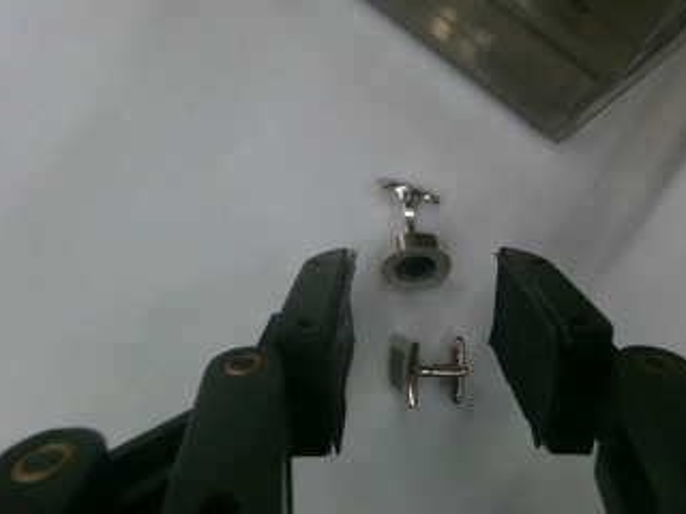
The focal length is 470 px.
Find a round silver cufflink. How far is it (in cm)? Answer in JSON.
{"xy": [414, 255], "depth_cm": 11.8}
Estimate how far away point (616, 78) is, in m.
0.091
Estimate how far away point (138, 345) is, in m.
0.128
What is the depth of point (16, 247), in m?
0.128
